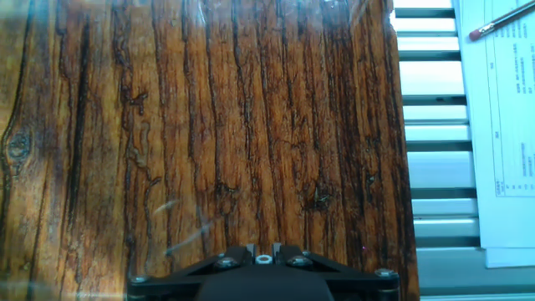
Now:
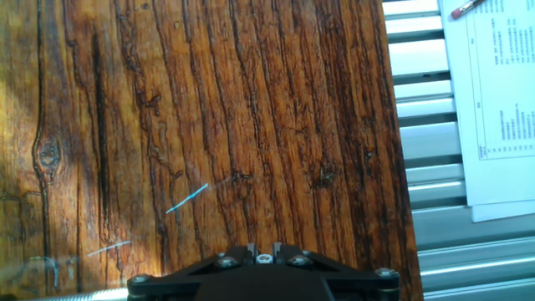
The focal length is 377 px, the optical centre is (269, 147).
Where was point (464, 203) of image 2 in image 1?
[476, 244]
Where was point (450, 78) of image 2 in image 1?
[465, 103]
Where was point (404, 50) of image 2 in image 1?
[416, 70]
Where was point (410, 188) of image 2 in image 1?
[415, 221]
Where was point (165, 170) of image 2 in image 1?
[142, 174]
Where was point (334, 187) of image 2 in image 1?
[330, 212]
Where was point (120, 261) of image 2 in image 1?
[80, 272]
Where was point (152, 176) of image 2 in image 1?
[127, 179]
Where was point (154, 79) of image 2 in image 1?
[142, 76]
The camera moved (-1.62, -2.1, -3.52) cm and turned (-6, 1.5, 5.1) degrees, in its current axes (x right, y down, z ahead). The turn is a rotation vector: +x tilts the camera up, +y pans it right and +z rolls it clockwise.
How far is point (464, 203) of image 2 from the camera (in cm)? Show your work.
In image 1: (476, 244)
Lens distortion: small
With the camera's turn undone = (476, 244) rotated by (6, -1.5, -5.1) degrees = (465, 184)
Parallax in y = 184 - 203 = -19 px
Pixels from centre = 184 - 147 = 37 px
Depth = (focal length × move down - pixels from centre × move ahead) / parallax = (377 × (-2.1) - 37 × (-3.52)) / (-19) = (-791.7 - (-130.24)) / (-19) = -661.46 / (-19) = 34.8 cm
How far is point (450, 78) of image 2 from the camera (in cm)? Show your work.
In image 1: (465, 103)
Lens distortion: small
With the camera's turn undone = (465, 103) rotated by (6, -1.5, -5.1) degrees = (450, 46)
Parallax in y = 46 - 78 = -32 px
Pixels from centre = 46 - 147 = -101 px
Depth = (focal length × move down - pixels from centre × move ahead) / parallax = (377 × (-2.1) - (-101) × (-3.52)) / (-32) = (-791.7 - 355.52) / (-32) = -1147.22 / (-32) = 35.9 cm
